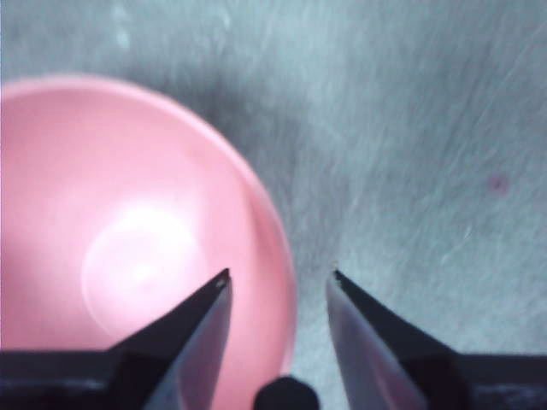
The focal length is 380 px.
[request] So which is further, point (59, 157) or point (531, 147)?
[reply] point (531, 147)
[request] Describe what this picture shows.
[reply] A robot gripper's dark fingers are positioned over the rim of a pink bowl on a worn, grey-green surface.
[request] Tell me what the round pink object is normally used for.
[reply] It is normally used for holding food.
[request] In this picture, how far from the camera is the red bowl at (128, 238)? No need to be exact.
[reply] approx. 199 mm
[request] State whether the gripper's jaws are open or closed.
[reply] Open
